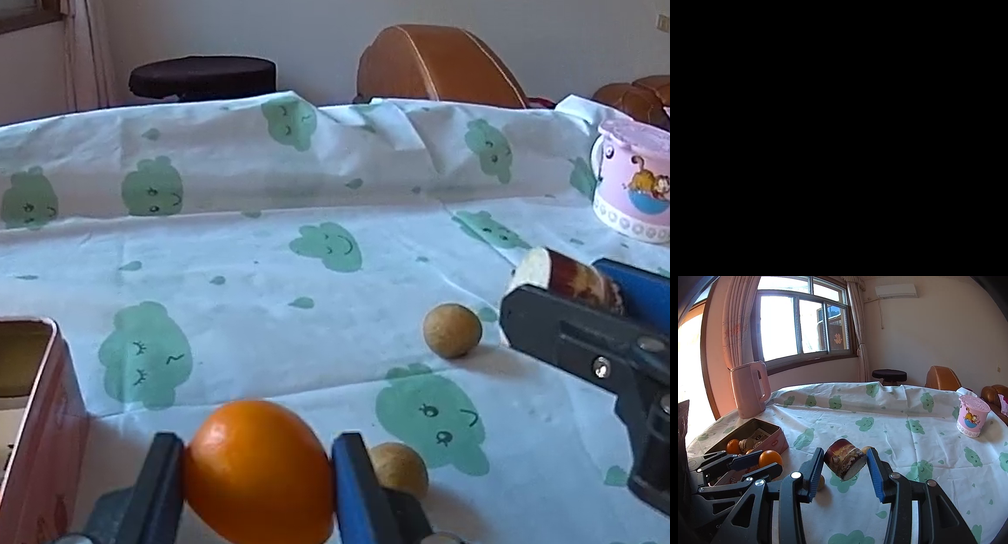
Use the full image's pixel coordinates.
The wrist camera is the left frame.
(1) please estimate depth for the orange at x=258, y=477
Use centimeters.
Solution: 10.2cm
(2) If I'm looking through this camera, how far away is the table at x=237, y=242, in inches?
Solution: 13.0in
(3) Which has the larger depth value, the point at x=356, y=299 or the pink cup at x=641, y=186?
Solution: The pink cup at x=641, y=186
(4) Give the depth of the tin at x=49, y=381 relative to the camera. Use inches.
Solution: 6.1in
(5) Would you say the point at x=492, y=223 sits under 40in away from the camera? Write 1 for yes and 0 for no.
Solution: 1
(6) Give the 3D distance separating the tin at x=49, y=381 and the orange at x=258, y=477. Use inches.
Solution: 3.7in
